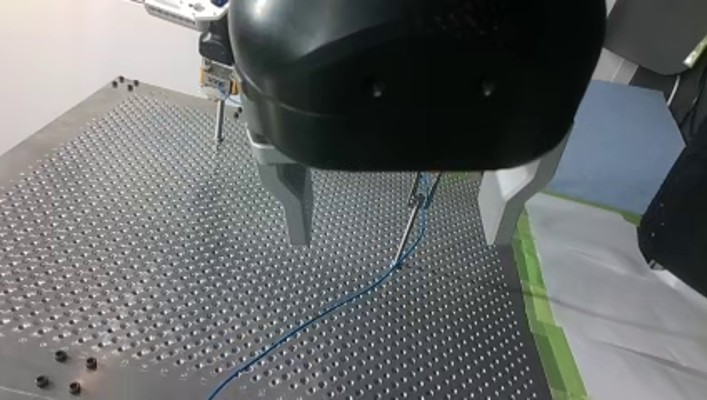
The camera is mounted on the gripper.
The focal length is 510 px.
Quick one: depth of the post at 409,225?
70.3 centimetres

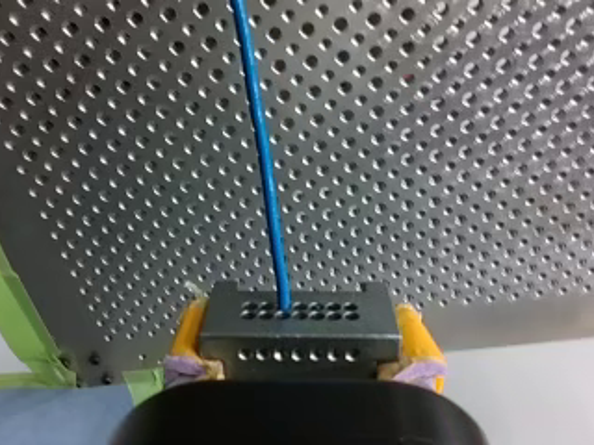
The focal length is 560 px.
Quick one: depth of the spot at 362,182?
40.9 centimetres

